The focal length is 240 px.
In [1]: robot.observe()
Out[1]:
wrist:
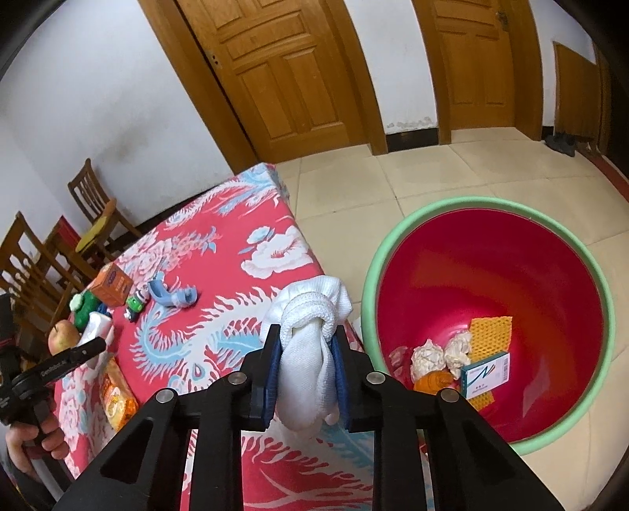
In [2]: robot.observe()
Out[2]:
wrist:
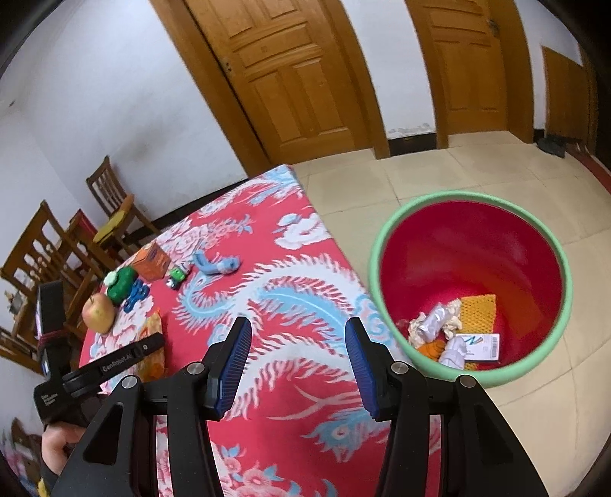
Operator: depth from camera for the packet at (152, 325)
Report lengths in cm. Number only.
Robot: 24.0
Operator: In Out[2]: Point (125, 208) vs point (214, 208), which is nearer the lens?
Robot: point (214, 208)
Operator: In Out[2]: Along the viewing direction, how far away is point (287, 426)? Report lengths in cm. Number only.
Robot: 14.5
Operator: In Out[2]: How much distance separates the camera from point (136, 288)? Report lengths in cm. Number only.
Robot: 34.4
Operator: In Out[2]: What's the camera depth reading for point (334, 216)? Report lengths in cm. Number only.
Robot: 117.3
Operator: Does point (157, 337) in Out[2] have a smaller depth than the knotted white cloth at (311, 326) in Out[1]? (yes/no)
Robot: No
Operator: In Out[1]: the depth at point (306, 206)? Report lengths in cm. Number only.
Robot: 122.6
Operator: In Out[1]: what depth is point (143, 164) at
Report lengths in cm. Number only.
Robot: 132.4
